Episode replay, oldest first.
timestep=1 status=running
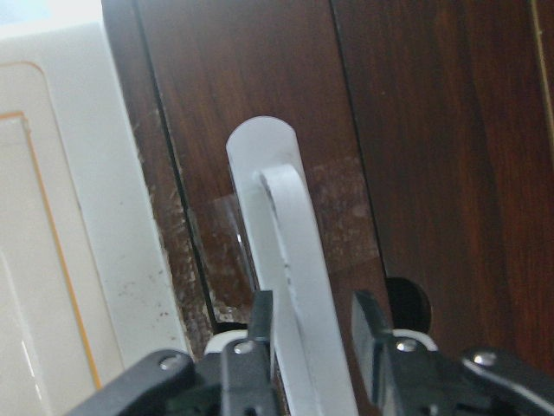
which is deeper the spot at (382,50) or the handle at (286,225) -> the spot at (382,50)
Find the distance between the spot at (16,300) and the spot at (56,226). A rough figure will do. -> approx. 3 centimeters
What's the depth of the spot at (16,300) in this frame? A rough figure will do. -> approx. 16 centimeters
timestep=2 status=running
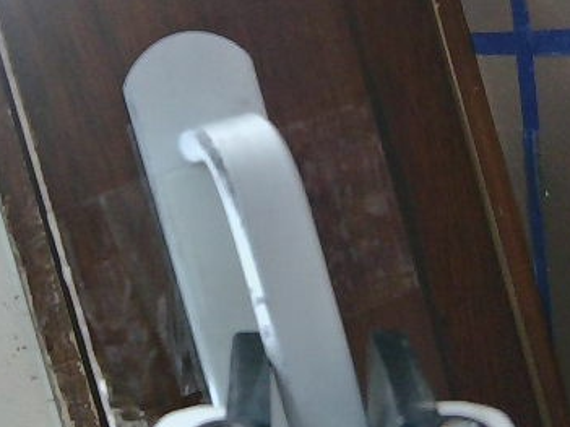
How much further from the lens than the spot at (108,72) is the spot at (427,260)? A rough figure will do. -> approx. 16 centimeters
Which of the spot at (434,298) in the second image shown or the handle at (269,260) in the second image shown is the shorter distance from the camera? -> the handle at (269,260) in the second image shown
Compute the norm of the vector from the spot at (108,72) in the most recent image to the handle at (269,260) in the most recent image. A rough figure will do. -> approx. 6 centimeters
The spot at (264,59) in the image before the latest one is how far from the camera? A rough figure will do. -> approx. 17 centimeters
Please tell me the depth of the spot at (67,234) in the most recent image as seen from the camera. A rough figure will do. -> approx. 16 centimeters
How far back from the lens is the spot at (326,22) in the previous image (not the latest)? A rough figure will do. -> approx. 17 centimeters
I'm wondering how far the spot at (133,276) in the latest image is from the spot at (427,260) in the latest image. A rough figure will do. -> approx. 18 centimeters
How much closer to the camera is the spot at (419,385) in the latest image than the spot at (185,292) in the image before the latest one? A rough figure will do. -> 4 centimeters
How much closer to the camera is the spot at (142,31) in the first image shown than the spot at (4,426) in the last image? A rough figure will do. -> 11 centimeters
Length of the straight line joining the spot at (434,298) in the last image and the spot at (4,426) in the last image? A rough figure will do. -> approx. 17 centimeters
